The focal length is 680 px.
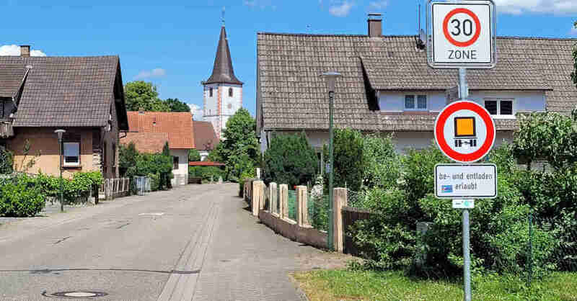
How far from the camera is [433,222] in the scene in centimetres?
1023

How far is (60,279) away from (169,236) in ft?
26.4

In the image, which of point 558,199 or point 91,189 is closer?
point 558,199

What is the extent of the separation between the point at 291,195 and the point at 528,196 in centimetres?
891

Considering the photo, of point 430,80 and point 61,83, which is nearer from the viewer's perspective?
point 430,80

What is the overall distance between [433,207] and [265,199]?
15582 mm

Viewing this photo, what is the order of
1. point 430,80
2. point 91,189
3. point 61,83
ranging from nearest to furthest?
point 430,80 < point 91,189 < point 61,83

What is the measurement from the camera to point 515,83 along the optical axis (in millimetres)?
31609

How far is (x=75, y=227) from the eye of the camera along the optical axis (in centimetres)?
2250

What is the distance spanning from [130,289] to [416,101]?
23.5 meters

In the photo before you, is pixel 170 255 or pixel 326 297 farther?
pixel 170 255

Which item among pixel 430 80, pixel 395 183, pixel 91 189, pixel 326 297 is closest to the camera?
pixel 326 297

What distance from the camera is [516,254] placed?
9914 millimetres

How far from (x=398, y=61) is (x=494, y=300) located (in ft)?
83.9

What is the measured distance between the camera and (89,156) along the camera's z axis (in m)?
42.7

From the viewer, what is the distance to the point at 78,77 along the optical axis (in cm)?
4488

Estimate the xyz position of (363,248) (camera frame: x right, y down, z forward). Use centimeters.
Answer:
(145, 190, 1313)

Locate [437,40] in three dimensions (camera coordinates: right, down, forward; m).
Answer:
(1.48, -1.09, 6.77)

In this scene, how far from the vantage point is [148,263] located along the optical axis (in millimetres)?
13719

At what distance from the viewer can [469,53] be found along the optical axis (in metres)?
6.77

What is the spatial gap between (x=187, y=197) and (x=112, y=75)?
945 centimetres

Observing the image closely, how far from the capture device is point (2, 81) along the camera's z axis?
42500 millimetres

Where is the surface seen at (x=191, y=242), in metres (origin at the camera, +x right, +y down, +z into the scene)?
(-2.56, 2.43, 18.00)
